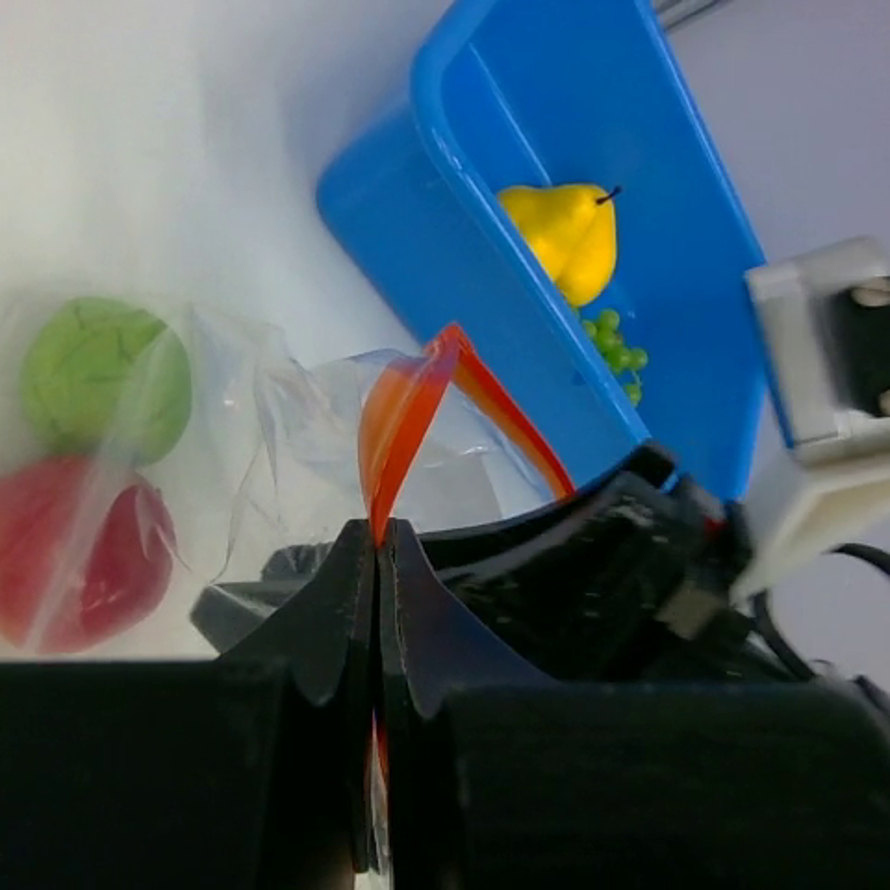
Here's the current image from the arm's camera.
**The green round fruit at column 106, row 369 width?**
around 6.8 cm

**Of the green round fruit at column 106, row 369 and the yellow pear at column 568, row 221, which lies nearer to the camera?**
the green round fruit

